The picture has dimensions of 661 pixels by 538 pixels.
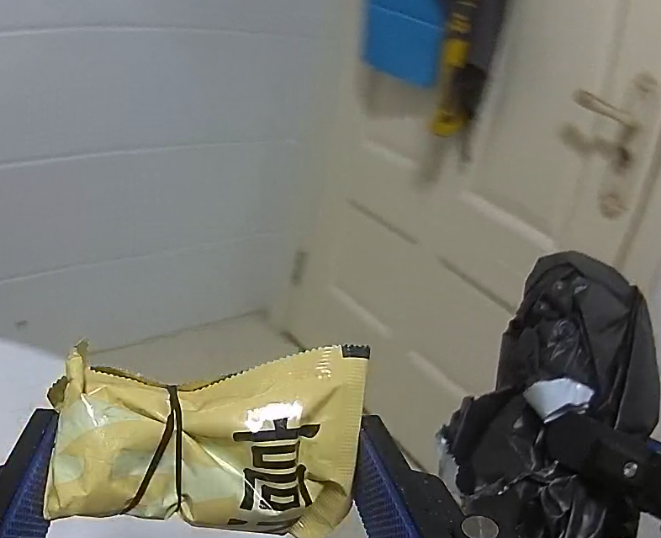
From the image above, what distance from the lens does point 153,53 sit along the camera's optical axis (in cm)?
81.3

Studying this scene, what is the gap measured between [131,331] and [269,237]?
366 mm

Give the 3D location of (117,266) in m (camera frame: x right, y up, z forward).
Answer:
(-0.422, 0.005, 0.972)

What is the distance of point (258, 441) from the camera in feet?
0.316

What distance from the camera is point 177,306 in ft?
3.578

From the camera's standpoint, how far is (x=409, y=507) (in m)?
0.082

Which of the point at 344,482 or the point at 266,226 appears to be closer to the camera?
the point at 344,482

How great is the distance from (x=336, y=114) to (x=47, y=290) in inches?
27.51

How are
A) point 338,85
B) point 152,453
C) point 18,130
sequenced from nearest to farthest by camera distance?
1. point 152,453
2. point 18,130
3. point 338,85

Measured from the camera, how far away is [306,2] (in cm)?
91.3

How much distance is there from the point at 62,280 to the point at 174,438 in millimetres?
963

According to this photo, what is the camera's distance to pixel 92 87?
785mm

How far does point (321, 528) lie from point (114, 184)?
2.977ft

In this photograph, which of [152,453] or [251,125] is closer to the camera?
[152,453]

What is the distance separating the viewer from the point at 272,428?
97mm

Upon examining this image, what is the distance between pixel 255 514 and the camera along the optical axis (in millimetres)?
96

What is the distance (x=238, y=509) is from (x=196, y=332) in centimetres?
112.6

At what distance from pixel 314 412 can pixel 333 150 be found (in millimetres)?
1043

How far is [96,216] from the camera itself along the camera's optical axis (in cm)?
90.0

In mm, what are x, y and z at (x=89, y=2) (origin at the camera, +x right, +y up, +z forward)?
(-376, 449, 712)

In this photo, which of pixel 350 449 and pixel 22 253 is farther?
pixel 22 253

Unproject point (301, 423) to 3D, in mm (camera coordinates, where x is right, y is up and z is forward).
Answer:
(-5, -30, 99)

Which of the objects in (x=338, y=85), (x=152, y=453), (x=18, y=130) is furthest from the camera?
(x=338, y=85)
